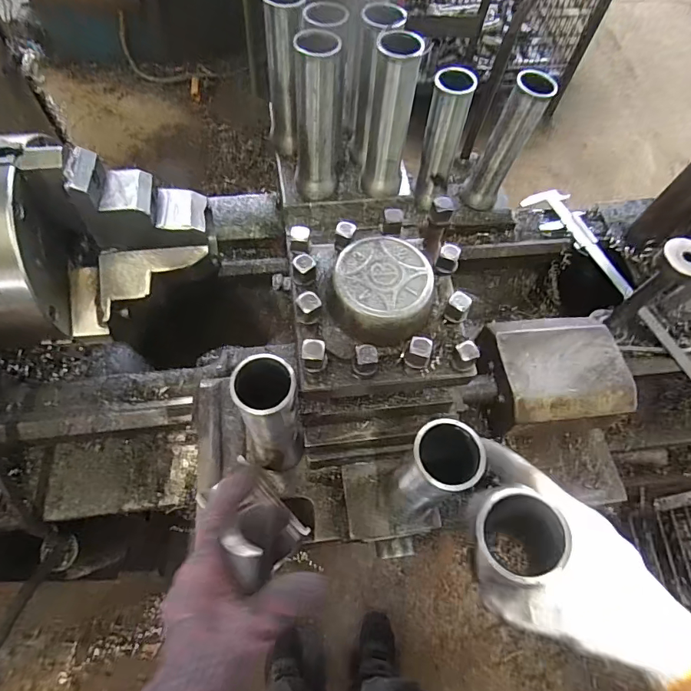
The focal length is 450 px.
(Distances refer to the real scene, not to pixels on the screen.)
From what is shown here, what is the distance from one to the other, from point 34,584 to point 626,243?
3.152ft

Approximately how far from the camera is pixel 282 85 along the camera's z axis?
579 millimetres

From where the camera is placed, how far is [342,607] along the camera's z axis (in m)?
1.229

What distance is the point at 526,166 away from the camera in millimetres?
2008

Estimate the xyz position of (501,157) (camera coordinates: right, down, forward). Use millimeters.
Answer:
(216, -261, 622)

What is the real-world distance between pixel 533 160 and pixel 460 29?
2.065 feet

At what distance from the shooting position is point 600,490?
0.514 metres

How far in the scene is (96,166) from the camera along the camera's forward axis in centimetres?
41.9

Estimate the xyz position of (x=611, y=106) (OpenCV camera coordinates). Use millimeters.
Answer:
(1266, -1138, 2139)

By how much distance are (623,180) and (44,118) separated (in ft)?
6.884

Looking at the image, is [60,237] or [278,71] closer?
[60,237]

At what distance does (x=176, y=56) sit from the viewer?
200.6 centimetres

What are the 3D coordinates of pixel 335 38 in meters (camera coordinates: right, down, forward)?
(-0.010, -0.317, 0.464)

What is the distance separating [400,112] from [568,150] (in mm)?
1884

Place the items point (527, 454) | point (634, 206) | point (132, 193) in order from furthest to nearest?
point (634, 206)
point (527, 454)
point (132, 193)

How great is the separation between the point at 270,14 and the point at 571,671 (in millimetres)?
1490

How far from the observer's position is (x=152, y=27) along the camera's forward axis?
1943 mm

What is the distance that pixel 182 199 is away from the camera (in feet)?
1.536

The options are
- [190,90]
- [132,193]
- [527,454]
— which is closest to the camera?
[132,193]

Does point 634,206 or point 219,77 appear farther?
point 219,77

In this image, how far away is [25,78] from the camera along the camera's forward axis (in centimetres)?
72.8

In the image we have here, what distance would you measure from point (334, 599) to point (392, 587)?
0.541ft

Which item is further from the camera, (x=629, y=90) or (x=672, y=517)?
(x=629, y=90)
